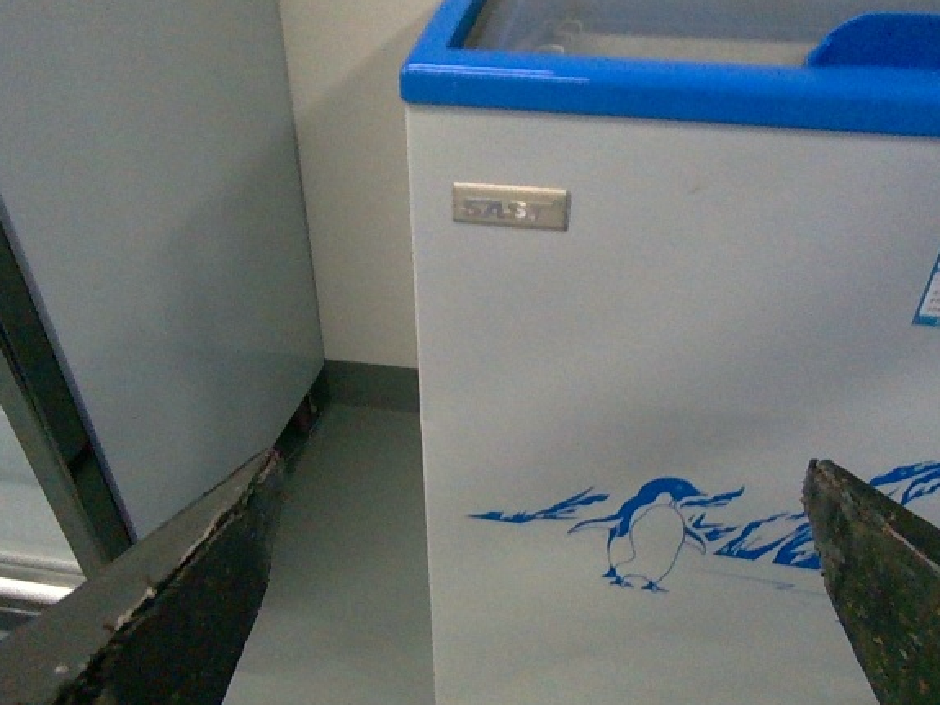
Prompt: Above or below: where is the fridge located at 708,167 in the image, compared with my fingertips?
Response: In the image, the fridge located at 708,167 is above the fingertips.

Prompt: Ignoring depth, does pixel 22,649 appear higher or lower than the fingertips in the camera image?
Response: In the camera image, pixel 22,649 appears lower than the fingertips.

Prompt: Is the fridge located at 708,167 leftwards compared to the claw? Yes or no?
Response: no

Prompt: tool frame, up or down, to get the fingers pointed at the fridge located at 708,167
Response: The gripper should go down.

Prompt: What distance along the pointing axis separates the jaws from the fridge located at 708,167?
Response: 27.7 centimeters ahead.

